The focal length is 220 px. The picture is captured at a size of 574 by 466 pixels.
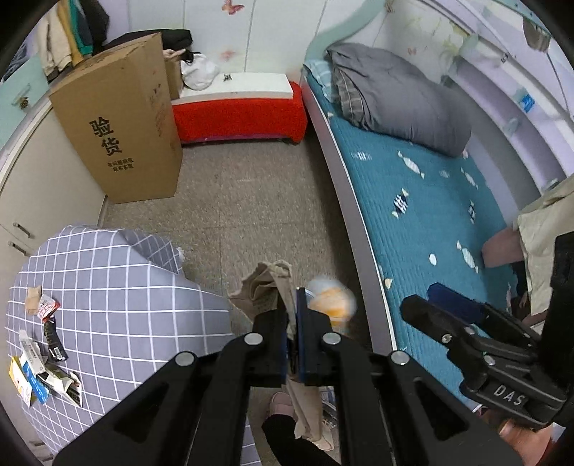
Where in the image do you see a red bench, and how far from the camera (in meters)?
(240, 114), 1.070 meters

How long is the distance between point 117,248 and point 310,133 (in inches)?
58.59

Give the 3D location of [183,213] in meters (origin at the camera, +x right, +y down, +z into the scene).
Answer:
(-0.550, -0.138, 1.060)

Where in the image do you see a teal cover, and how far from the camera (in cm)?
(423, 222), 74.5 cm

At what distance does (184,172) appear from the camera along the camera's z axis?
3.818 feet

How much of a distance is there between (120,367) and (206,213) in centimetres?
96.3

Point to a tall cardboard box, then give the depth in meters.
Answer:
(121,121), 0.587 meters

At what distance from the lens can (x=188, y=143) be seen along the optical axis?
1.257m

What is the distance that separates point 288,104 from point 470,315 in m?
1.247

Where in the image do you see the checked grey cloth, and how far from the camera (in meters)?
(107, 305), 0.226 meters

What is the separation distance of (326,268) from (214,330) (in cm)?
85.7

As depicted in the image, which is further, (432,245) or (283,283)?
(432,245)

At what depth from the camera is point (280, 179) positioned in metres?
1.244

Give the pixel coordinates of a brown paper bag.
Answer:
[267,290]

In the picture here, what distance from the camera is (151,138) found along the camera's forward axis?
73.4cm

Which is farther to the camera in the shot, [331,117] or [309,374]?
[331,117]

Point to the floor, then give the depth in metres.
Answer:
(250, 200), 1.155 metres

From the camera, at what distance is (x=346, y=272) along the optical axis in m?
1.068

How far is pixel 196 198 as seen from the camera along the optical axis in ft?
3.635

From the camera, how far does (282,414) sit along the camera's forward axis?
2.245 feet

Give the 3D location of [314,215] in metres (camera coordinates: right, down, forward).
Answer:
(0.138, -0.128, 1.177)

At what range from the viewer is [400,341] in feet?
1.798

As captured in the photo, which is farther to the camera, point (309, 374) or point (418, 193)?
point (418, 193)
